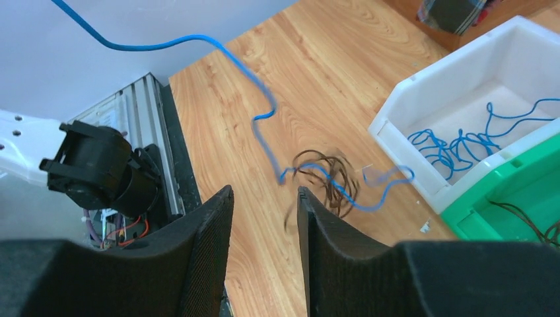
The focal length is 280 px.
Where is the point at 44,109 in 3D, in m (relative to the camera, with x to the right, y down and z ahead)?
(-0.485, -0.098, 0.586)

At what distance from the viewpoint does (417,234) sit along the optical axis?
0.290m

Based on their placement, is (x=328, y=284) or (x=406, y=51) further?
(x=406, y=51)

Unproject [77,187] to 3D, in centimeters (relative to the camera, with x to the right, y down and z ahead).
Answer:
(-21.7, 3.4, 30.5)

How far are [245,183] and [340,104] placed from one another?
173mm

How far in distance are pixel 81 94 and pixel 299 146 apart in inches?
19.55

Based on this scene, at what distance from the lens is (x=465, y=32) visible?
326 millimetres

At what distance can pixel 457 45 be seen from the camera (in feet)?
1.216

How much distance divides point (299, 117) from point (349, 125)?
2.92 inches

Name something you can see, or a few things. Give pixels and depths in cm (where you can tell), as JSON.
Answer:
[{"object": "white bin", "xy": [396, 112], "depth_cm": 31.4}, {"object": "green bin", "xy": [502, 191]}, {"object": "blue cable", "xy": [246, 69]}]

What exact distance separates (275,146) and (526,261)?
37.5 cm

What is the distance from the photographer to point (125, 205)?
1.220ft

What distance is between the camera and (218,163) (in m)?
0.425

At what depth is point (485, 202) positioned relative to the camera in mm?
257

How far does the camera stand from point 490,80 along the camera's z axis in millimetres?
336

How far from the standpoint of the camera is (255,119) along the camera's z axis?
444 millimetres

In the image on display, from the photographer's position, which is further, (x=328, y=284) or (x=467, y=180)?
(x=467, y=180)

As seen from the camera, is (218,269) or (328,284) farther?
(218,269)
